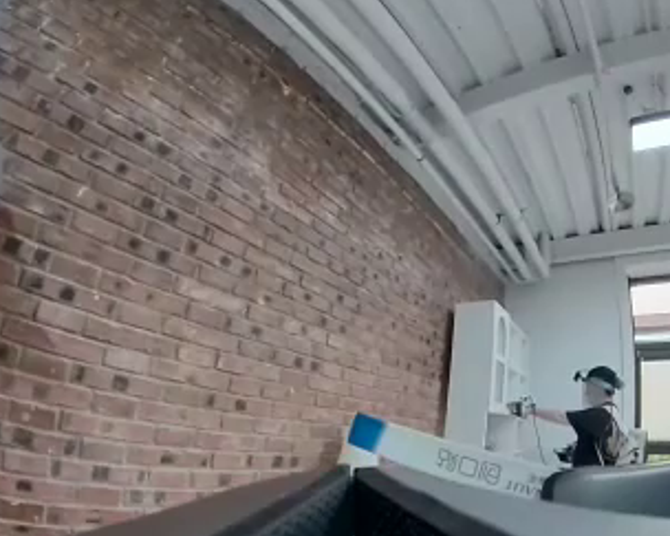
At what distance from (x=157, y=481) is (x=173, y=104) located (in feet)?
3.571

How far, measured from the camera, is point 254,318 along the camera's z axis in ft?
3.444

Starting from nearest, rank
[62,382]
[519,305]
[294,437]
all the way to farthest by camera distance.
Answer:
[62,382], [294,437], [519,305]

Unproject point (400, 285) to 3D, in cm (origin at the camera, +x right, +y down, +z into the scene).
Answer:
(33.6, 8.8, 169.6)

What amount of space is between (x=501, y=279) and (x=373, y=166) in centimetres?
205.3

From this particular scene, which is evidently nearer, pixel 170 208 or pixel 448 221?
pixel 170 208

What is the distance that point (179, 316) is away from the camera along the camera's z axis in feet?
2.870

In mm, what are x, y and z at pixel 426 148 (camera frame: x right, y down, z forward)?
(496, -666, 1771)

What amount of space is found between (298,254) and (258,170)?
1.081ft

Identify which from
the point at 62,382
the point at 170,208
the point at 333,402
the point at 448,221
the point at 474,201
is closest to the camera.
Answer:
the point at 62,382

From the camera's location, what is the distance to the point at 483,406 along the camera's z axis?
1.618 metres

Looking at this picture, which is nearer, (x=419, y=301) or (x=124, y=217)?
(x=124, y=217)

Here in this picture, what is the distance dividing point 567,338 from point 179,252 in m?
2.980

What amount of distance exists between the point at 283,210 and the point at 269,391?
63.7 cm

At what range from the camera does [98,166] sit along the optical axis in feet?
2.516

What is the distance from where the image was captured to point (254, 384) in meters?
1.005

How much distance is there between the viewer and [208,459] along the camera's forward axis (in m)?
0.842

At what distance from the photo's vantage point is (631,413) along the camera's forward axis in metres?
1.885

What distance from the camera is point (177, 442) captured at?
0.793 meters

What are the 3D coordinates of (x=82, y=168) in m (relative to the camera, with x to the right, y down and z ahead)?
(-0.640, -0.267, 0.738)

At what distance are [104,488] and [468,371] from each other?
1.765 m

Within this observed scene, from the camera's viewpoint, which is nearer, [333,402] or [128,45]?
[128,45]

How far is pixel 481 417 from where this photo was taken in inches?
62.87
